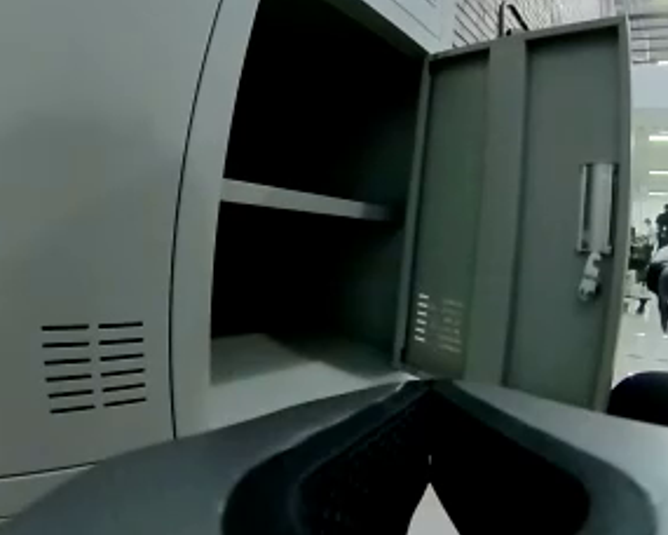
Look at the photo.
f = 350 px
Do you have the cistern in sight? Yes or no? No.
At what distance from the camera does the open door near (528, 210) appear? 13.2 inches.
